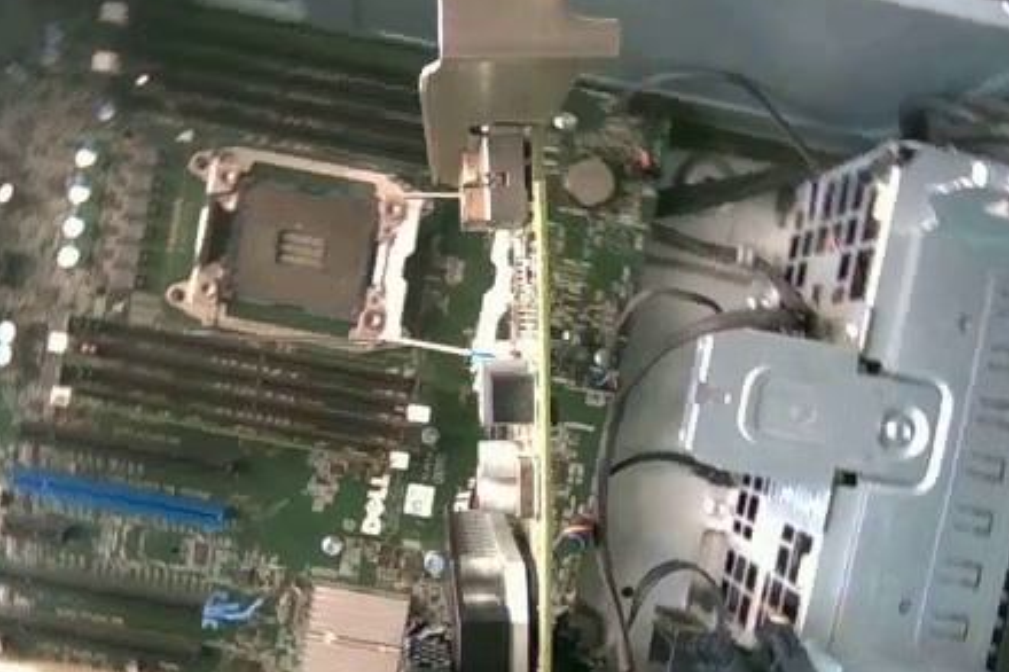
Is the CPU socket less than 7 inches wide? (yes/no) Yes.
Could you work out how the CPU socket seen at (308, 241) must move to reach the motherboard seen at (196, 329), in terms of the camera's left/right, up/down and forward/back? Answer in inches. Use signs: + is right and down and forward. (-1.9, 1.4, 0.0)
